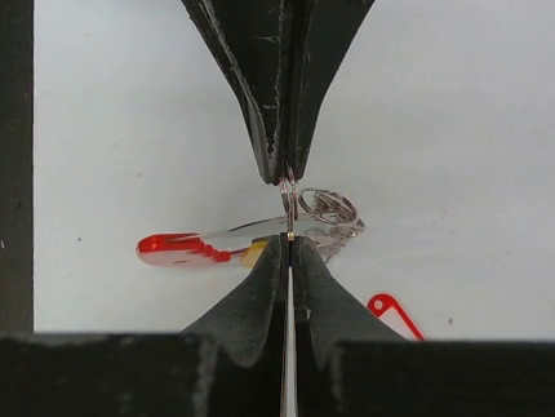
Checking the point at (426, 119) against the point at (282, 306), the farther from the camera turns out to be the point at (426, 119).
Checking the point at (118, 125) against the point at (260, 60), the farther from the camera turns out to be the point at (118, 125).
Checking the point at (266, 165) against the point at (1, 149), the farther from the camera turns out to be the point at (1, 149).
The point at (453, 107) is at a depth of 36 centimeters.
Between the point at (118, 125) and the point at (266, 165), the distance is 17 centimeters.
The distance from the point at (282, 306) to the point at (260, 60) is 6 centimeters.
